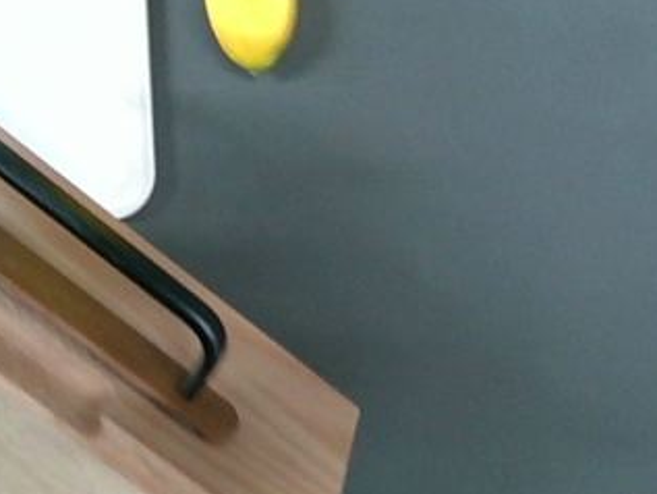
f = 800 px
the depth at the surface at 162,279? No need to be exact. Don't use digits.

twenty-three centimetres

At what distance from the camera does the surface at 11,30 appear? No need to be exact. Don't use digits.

fifty-five centimetres

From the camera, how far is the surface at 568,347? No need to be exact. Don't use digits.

fifty-six centimetres

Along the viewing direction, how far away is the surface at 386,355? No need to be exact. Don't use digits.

fifty-eight centimetres

